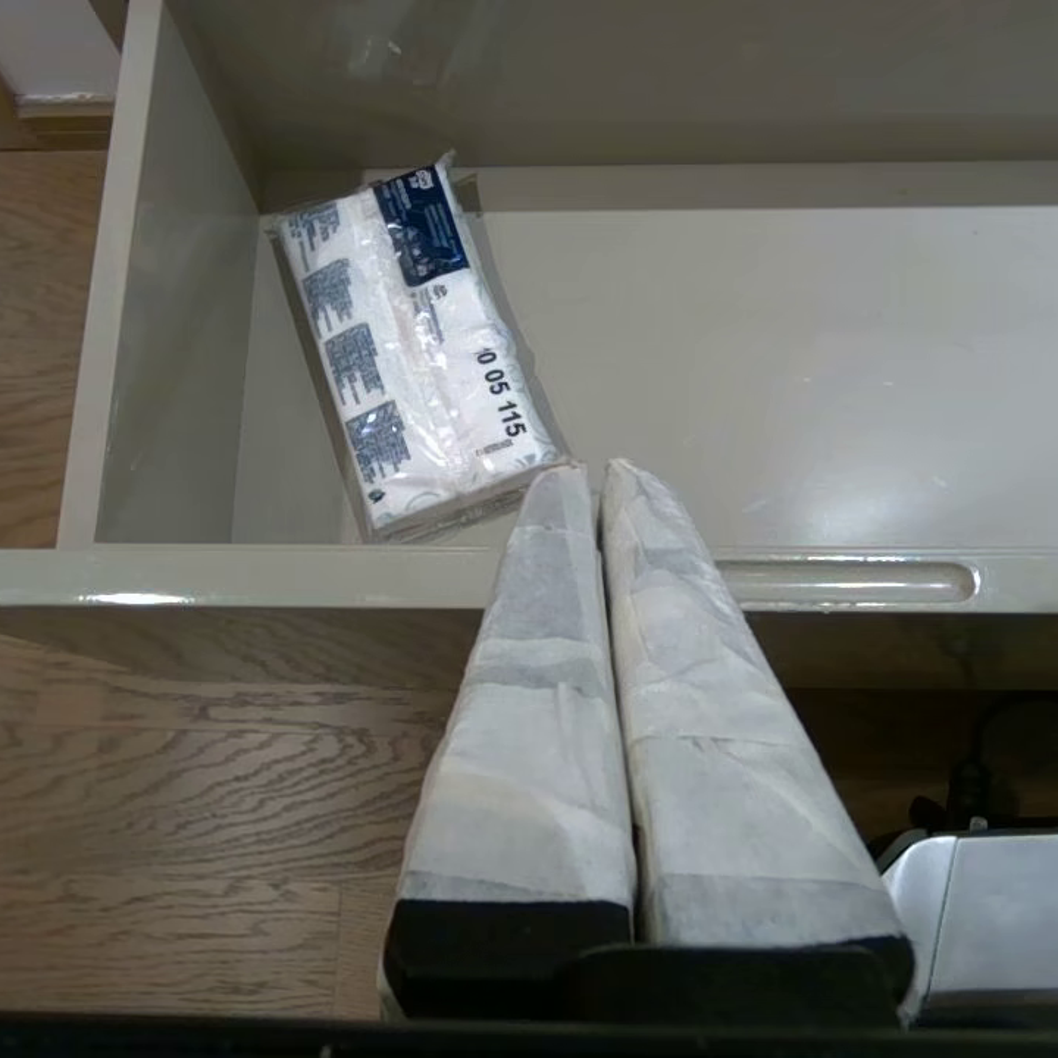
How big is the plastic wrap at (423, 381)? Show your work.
Physical size: about 19.4 cm
Opposite edges: (357, 191), (471, 517)
Apparent size = sqrt((471 - 357)^2 + (517 - 191)^2) = 345 px
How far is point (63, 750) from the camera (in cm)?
89.1
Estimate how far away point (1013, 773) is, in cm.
84.7
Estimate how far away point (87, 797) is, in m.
0.879
